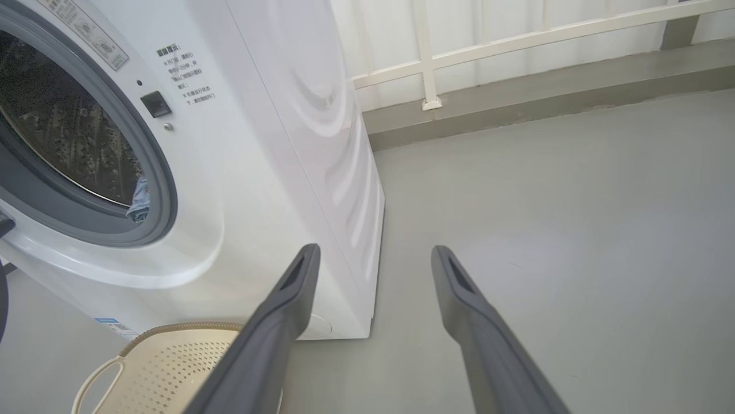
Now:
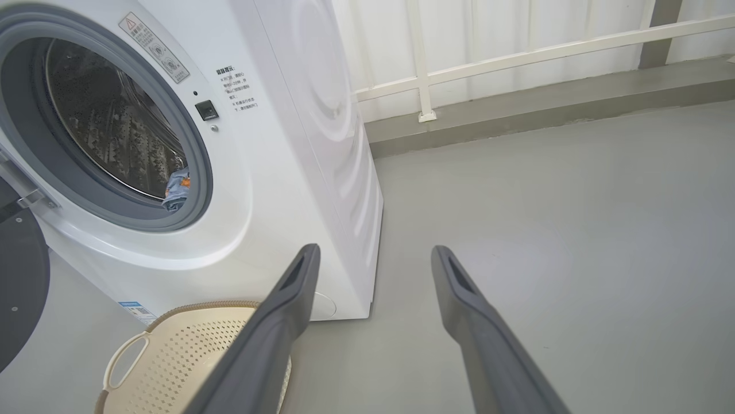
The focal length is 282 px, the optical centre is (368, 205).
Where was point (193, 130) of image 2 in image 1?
[143, 130]
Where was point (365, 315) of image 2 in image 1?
[365, 334]
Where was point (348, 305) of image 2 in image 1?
[345, 324]
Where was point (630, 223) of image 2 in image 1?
[664, 225]
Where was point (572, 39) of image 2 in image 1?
[590, 16]
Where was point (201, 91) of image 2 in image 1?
[146, 79]
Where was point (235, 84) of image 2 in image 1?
[183, 69]
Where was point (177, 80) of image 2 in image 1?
[115, 67]
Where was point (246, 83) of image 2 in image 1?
[196, 66]
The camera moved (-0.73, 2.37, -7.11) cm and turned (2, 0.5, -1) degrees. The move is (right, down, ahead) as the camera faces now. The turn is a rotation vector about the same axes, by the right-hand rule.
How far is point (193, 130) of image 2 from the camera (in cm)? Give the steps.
Same point in image 1: (143, 130)
Lens distortion: small
Corrected for the turn = (143, 130) rotated by (-2, -0.5, 1) degrees = (142, 136)
Parallax in x = 142 - 193 = -51 px
Pixels from centre = 142 - 368 = -226 px
Depth = (focal length × move right - pixels from centre × move ahead) / parallax = (282 × (-0.73) - (-226) × (-7.11)) / (-51) = (-205.86 - 1606.86) / (-51) = -1812.72 / (-51) = 35.5 cm
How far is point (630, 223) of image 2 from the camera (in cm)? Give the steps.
Same point in image 1: (664, 225)
Lens distortion: too large to triangulate
Depth by eye ≈ 55.4 cm
